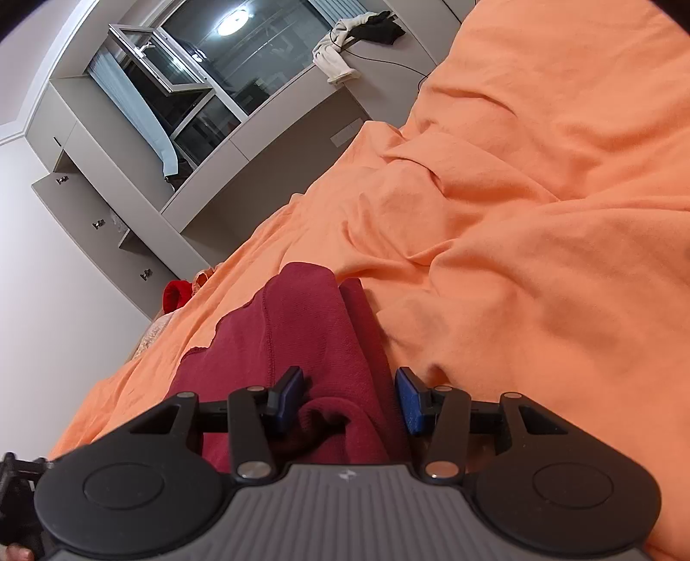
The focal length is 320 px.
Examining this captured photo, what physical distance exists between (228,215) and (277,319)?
2.430 meters

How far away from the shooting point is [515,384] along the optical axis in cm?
11.6

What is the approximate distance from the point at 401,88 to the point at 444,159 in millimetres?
1526

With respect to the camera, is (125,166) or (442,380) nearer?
(442,380)

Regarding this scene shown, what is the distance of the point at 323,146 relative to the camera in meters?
2.055

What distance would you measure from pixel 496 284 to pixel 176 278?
2580mm

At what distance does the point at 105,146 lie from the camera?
4.955 ft

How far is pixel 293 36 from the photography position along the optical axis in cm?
178.9

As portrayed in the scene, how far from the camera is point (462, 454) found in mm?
64

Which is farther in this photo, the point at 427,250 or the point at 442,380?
the point at 427,250

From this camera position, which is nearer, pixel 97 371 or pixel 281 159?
pixel 97 371

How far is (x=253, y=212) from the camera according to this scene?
231.6 cm

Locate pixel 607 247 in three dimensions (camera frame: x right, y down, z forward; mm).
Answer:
(105, -23, 97)

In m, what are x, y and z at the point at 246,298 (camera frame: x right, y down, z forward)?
(-0.136, -0.006, 0.414)

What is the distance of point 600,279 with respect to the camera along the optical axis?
10.0 cm

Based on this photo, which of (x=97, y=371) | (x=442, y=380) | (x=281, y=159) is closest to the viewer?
(x=442, y=380)

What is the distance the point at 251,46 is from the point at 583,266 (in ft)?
8.970

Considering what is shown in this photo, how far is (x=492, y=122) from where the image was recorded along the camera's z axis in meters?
0.224

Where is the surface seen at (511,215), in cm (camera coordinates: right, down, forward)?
(11.8, -6.3, 20.4)

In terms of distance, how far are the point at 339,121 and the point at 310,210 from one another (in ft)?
5.914

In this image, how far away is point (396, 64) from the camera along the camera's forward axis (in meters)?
1.306

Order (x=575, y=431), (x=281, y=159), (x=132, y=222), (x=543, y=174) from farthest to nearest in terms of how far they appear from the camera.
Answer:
(x=281, y=159) > (x=132, y=222) > (x=543, y=174) > (x=575, y=431)

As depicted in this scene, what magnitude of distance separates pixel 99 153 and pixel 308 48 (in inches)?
66.77
